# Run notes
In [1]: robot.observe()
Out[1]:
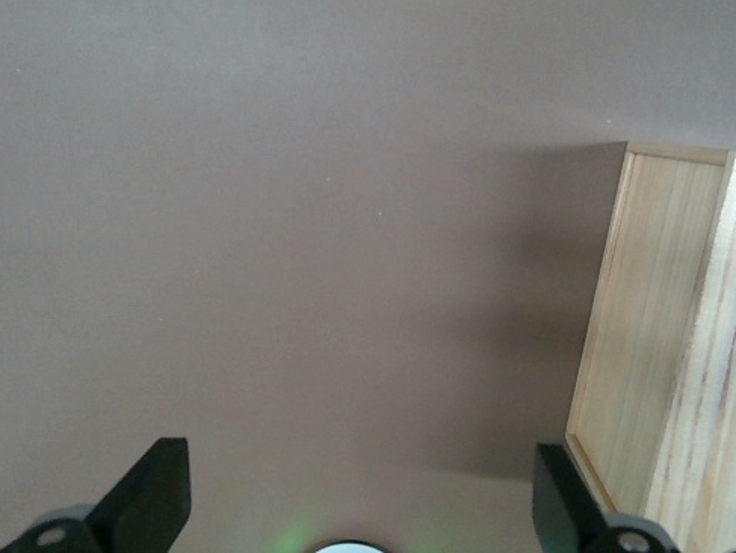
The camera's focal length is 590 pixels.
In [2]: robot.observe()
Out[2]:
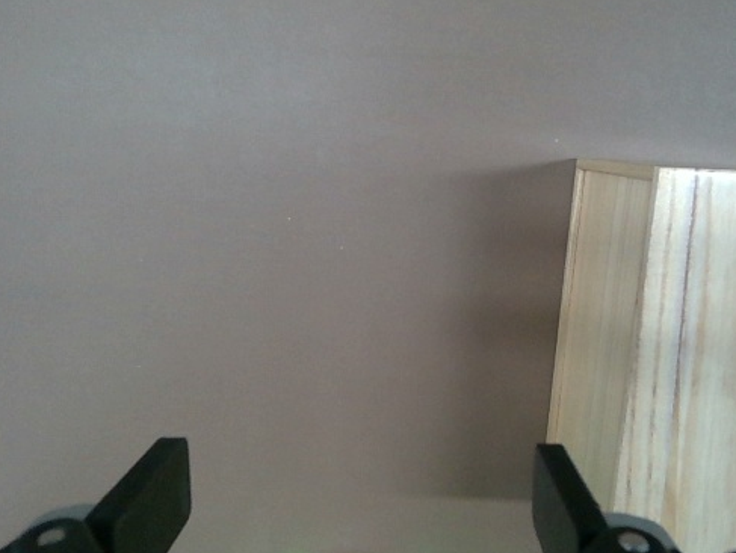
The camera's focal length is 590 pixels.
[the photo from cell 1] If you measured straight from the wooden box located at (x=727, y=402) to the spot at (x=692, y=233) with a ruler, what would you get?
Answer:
13.3 cm
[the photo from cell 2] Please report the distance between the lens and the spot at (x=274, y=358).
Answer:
68.9 cm
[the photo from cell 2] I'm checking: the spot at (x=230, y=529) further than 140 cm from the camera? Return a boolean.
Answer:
false
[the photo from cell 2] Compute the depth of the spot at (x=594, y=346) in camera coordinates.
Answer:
54.3 cm
